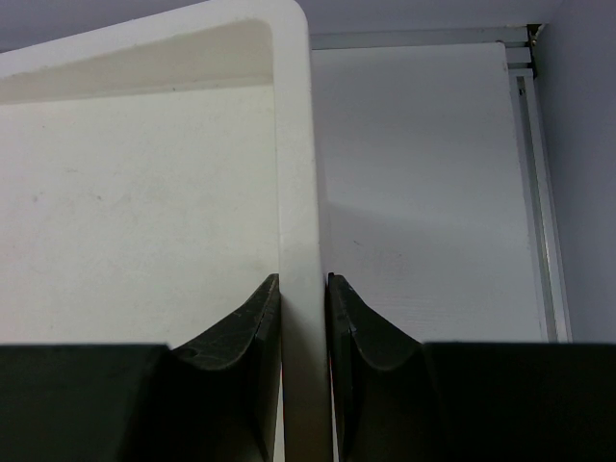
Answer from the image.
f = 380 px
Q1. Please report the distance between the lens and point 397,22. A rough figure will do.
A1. The camera is 45 centimetres from point 397,22.

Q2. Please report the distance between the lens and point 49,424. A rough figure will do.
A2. The camera is 3 centimetres from point 49,424.

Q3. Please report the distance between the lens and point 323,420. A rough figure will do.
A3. The camera is 11 centimetres from point 323,420.

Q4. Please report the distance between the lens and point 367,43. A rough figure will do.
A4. The camera is 46 centimetres from point 367,43.

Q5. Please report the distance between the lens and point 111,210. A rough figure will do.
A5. The camera is 17 centimetres from point 111,210.

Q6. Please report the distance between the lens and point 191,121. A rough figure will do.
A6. The camera is 17 centimetres from point 191,121.

